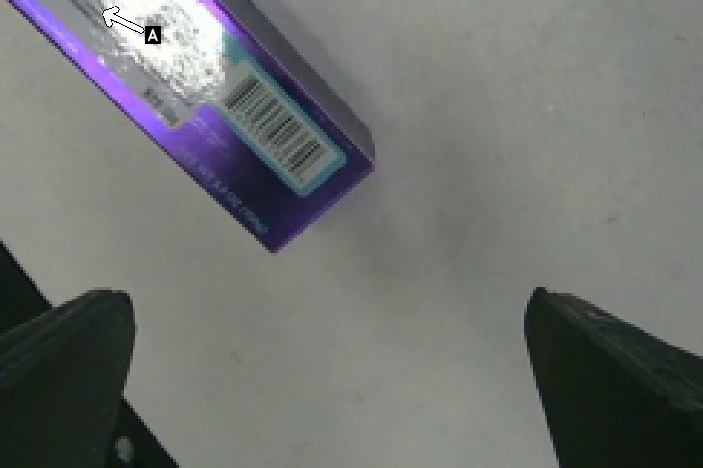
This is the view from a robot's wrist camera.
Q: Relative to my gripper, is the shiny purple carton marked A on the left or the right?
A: Left.
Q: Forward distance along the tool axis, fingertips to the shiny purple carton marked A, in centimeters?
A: 9.7 centimeters.
